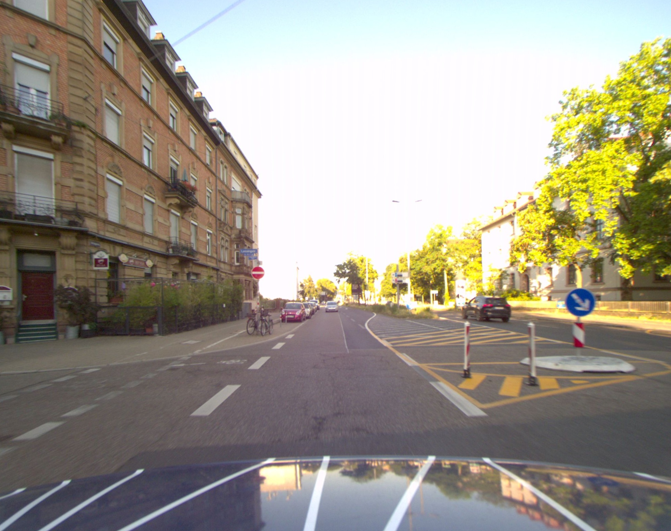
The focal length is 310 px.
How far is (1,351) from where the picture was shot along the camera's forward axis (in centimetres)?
1011

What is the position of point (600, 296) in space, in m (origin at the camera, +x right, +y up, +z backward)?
(25.89, -3.13, -30.93)

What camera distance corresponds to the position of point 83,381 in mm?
6430

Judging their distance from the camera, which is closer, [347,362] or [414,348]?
[347,362]

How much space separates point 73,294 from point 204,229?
43.5 feet

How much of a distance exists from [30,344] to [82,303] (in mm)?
2215

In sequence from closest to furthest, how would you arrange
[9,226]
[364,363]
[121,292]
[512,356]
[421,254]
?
[364,363] < [512,356] < [9,226] < [121,292] < [421,254]

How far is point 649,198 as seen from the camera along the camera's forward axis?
70.6ft

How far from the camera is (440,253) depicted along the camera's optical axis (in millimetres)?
48340

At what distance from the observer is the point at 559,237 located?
3105 centimetres

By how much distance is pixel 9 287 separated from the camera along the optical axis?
11.3m

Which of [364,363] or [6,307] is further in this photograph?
[6,307]

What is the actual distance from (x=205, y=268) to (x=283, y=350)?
679 inches

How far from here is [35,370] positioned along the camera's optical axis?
7.56 m

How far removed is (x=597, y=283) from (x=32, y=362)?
1653 inches

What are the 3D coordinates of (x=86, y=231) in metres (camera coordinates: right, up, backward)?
(-10.09, 1.32, -12.56)

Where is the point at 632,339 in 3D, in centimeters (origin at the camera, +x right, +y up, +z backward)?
(1284, -324, -1352)

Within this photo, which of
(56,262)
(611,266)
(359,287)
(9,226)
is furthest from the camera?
(359,287)

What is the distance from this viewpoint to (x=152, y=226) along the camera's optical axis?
18.2m

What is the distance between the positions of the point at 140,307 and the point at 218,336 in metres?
3.42

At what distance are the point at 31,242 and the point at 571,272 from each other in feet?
146

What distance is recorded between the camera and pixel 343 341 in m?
13.1

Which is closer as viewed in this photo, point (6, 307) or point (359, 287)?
point (6, 307)
